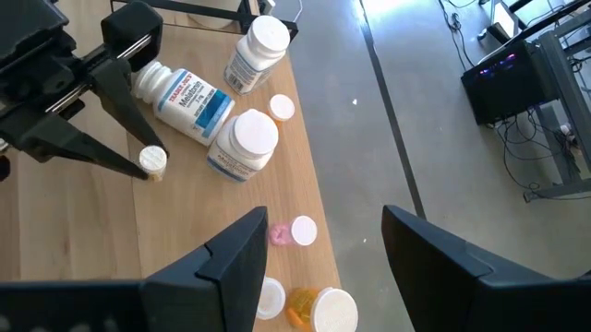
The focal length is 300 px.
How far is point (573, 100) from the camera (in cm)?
217.2
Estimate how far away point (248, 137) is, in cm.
25.0
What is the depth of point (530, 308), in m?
0.047
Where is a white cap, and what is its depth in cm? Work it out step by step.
Pixel: (305, 230)
Endpoints: (304, 216), (304, 245)
Size in the image = 245 - 216 = 29 px
Actual size ≈ 2.6 cm
Depth = focal length × actual size / size in the image = 300 × 2.6 / 29 = 26.9 cm
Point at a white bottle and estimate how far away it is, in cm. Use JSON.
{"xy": [194, 106], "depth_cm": 27.4}
